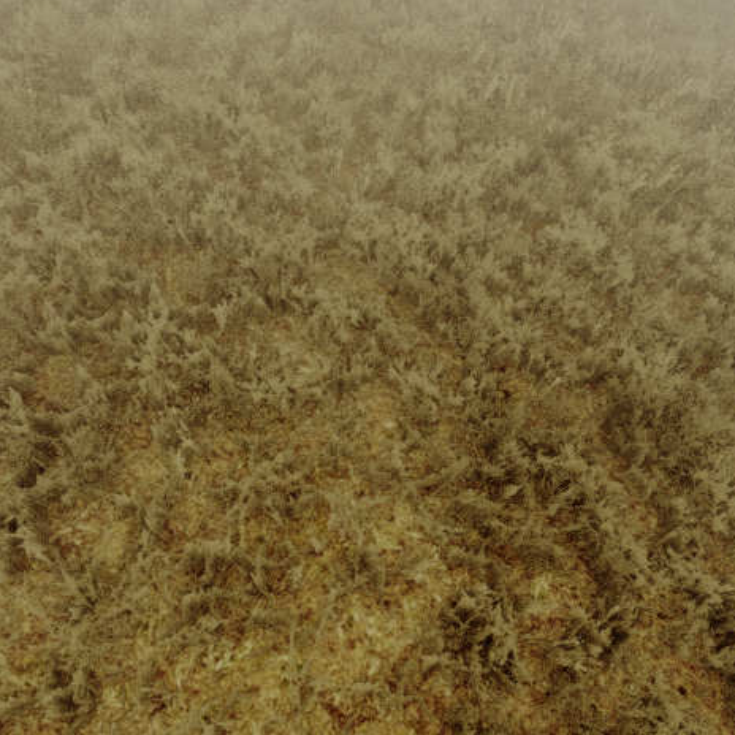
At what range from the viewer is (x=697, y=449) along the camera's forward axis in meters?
4.01

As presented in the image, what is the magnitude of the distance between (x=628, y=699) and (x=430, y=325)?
3.24 m

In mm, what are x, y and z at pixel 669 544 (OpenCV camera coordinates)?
(2387, 1392, 3827)

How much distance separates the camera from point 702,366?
16.2ft

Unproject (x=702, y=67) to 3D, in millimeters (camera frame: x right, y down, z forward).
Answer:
(5427, -4850, 7800)

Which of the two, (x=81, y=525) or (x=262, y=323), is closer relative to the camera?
(x=81, y=525)

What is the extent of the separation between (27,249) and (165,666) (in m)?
3.20

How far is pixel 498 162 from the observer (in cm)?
581

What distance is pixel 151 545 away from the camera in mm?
3365

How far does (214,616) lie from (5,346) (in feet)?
8.84

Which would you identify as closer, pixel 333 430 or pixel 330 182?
pixel 333 430

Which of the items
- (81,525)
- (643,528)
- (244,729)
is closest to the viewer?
(244,729)

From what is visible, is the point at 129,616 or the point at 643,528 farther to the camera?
the point at 643,528

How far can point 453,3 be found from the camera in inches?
304

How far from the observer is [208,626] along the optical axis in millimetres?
3021

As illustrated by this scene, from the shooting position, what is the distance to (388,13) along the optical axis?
7.14m

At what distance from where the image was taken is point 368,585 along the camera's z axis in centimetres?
354

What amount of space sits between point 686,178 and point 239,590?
6.25 meters

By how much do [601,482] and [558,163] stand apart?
4.04m

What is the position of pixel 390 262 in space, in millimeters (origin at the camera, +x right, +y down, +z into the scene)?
(235, -1001, 4808)

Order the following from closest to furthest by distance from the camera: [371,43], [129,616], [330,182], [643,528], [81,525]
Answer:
1. [129,616]
2. [81,525]
3. [643,528]
4. [330,182]
5. [371,43]

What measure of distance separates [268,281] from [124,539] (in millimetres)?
2273

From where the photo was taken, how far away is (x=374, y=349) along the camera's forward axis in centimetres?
421
